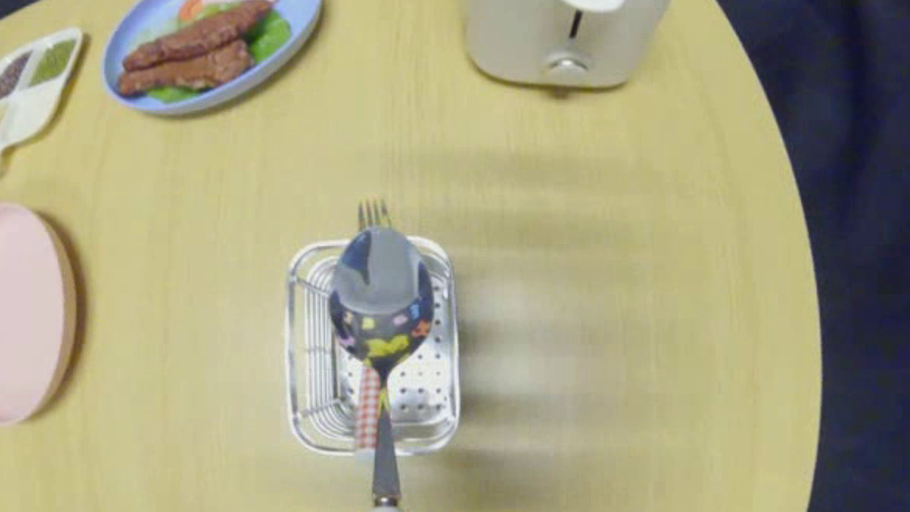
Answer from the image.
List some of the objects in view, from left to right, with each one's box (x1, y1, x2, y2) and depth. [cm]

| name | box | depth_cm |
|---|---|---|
| brown grilled meat | [118, 39, 252, 96] | 31.7 |
| green lettuce leaf | [145, 3, 292, 103] | 34.4 |

